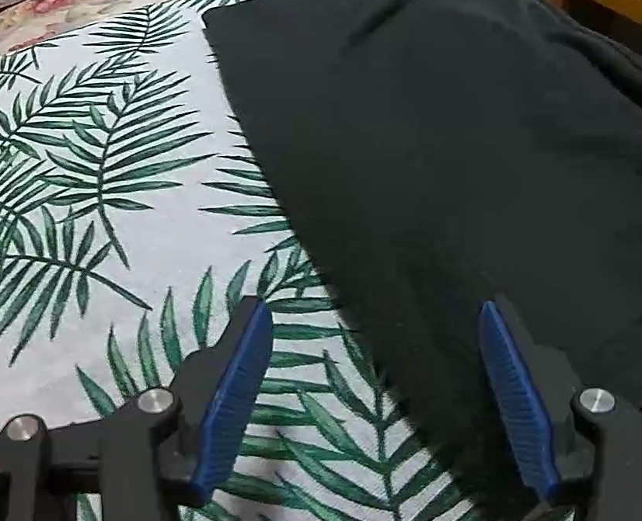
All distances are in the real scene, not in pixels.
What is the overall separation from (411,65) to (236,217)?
0.131m

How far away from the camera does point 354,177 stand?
201mm

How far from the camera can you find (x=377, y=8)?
0.935ft

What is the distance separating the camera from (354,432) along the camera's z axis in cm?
14.5

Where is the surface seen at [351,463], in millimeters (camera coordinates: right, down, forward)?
(8, 63, 138)

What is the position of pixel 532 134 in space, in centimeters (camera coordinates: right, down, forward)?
(10.1, -5.9, 20.8)

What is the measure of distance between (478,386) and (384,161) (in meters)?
0.106

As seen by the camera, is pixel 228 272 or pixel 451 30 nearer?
pixel 228 272

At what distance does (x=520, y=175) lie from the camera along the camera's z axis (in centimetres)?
19.5

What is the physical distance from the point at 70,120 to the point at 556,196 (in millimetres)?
264

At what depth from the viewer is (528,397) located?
0.082m

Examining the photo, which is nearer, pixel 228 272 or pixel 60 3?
pixel 228 272

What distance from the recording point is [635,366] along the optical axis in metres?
0.138

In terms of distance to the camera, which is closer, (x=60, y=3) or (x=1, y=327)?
(x=1, y=327)

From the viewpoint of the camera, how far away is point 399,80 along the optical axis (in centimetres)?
23.9

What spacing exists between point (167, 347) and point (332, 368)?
5.8cm

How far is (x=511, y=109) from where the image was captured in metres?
0.217
